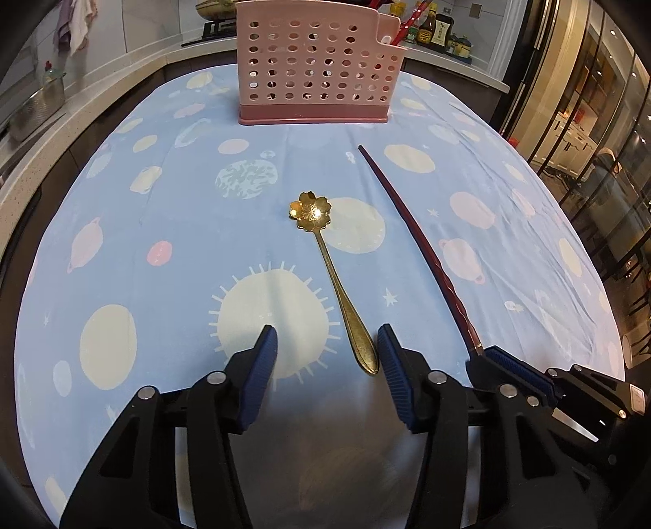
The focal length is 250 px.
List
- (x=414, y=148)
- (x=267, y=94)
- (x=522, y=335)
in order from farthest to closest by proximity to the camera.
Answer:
(x=414, y=148) > (x=267, y=94) > (x=522, y=335)

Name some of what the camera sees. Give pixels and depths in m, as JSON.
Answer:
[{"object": "chopstick", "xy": [411, 228], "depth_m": 0.172}, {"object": "basket", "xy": [314, 68], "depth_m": 0.196}, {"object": "gold flower-bowl spoon", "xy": [329, 265], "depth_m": 0.150}]

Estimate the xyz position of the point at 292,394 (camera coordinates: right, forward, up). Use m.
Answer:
(-0.016, 0.108, -0.062)

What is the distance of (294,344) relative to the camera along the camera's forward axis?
122 mm

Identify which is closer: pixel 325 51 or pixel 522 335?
pixel 522 335

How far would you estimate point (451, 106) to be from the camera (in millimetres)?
379

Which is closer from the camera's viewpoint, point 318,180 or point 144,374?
point 144,374

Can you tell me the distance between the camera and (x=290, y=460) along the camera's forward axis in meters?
0.089

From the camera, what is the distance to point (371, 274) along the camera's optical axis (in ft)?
0.491

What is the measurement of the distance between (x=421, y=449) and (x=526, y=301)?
140 mm

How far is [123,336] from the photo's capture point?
107mm

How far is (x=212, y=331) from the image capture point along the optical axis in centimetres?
12.0

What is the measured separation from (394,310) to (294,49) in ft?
0.812

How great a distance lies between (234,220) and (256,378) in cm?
11.1

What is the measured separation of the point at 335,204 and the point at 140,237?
5.75 inches

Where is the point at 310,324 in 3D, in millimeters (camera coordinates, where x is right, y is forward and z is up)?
(-8, 128, -32)

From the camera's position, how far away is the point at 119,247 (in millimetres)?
137

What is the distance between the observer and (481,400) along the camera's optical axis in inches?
2.65
